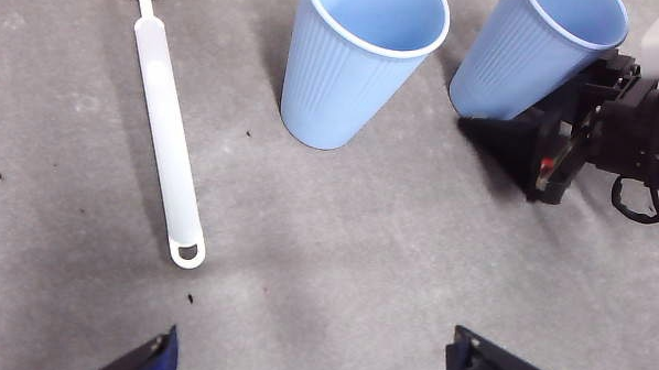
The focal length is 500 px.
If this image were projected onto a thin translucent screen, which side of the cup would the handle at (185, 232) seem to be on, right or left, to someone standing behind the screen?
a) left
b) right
b
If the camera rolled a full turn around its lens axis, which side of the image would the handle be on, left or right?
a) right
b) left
b
